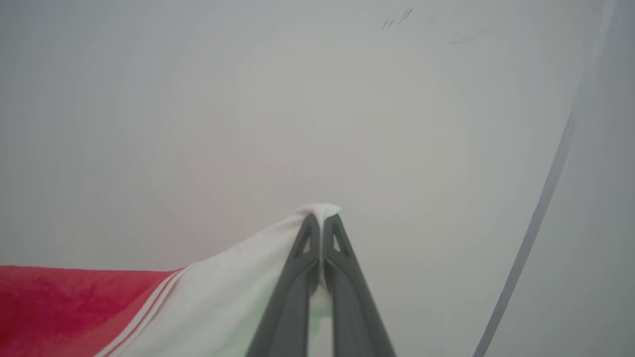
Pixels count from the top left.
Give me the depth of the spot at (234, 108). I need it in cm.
Around 40.5 cm.
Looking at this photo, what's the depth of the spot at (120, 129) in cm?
Around 41.4 cm.
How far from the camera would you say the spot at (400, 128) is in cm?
Around 38.9 cm.
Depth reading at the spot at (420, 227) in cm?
Around 42.3 cm.
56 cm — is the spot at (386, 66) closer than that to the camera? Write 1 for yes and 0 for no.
1
